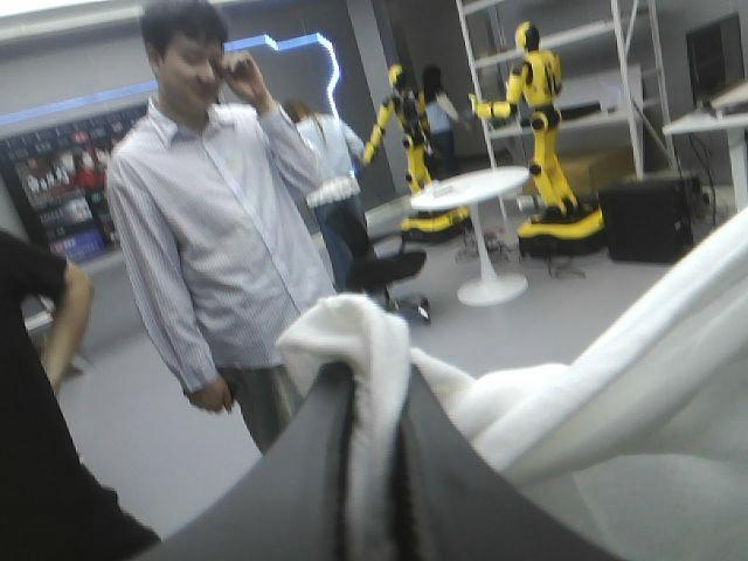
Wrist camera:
Would lifting the shirt at <224, 263> straight up in the picture leave it on the right side of the image?
No.
If this photo were printed on thin paper, held up to a light and viewed from the back, on which side would the shirt at <224, 263> be: right or left?
Right.
